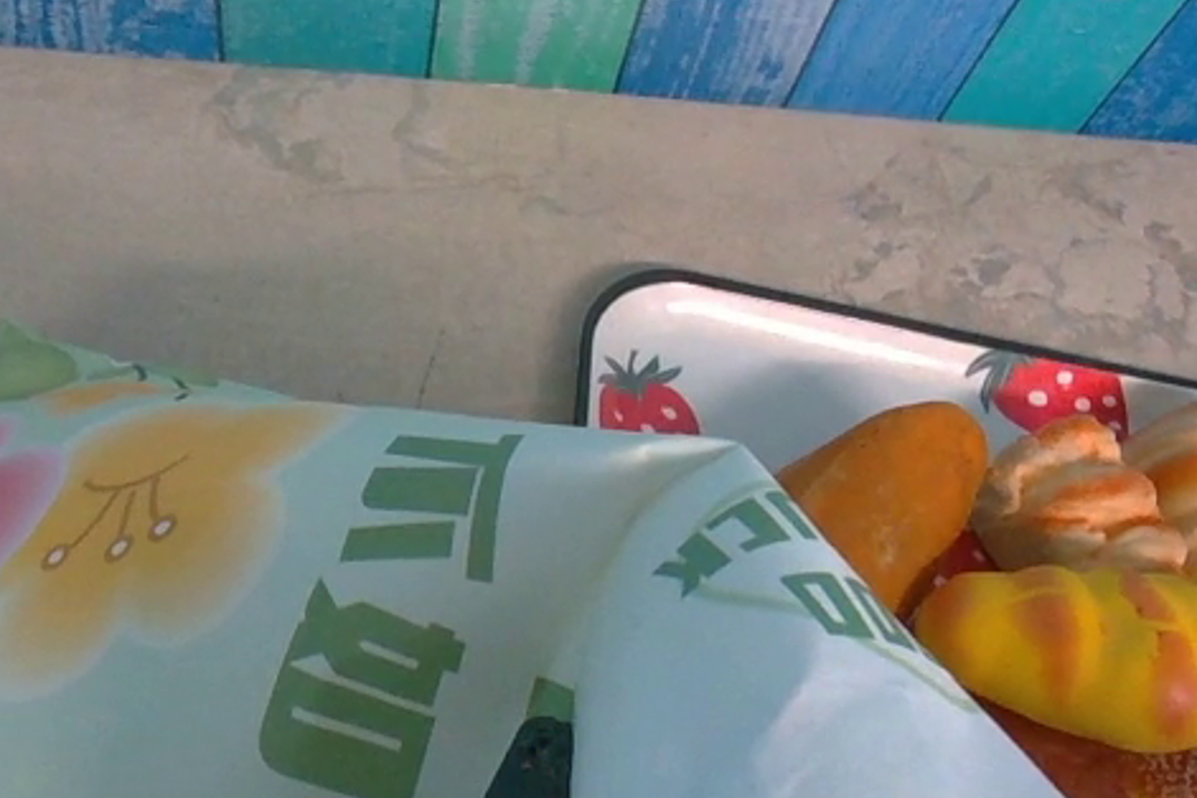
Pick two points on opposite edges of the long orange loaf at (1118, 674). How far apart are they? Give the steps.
Actual size ≈ 5.3 cm
Endpoints: (1112, 743), (1128, 571)
Apparent size = sqrt((1128 - 1112)^2 + (743 - 571)^2) = 173 px
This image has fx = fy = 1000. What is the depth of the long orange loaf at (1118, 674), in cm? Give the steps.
Distance = focal length * actual size / apparent size = 1000 * 5.3 / 173 = 30.6 cm
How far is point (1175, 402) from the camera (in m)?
0.449
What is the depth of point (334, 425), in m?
0.152
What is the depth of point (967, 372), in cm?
43.3
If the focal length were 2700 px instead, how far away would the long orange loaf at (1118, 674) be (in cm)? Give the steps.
Distance = focal length * actual size / apparent size = 2700 * 5.3 / 173 = 82.7 cm
